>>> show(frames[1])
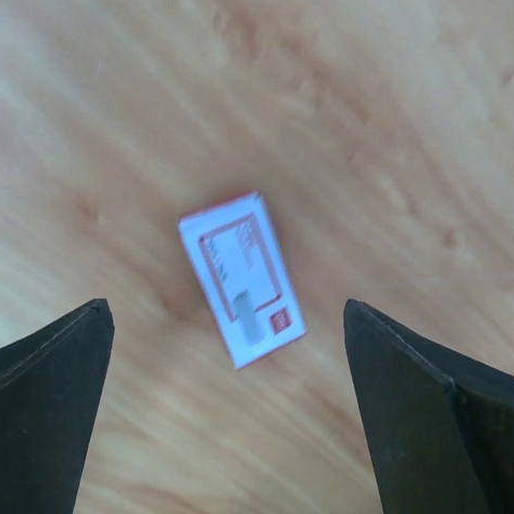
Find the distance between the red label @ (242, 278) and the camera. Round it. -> Roughly 0.21 m.
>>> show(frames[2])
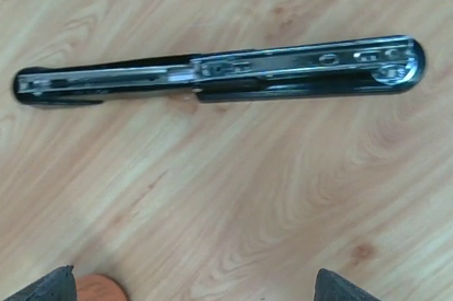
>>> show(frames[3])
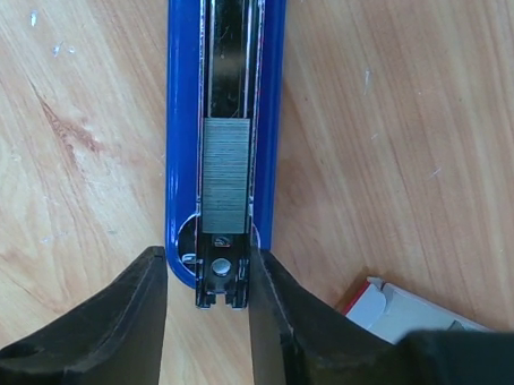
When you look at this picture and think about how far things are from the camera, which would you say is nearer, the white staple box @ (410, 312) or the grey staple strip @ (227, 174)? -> The grey staple strip, it seems.
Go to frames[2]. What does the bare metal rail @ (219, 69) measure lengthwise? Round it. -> 0.29 m, roughly.
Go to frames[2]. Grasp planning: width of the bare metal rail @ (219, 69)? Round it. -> Somewhere near 0.03 m.
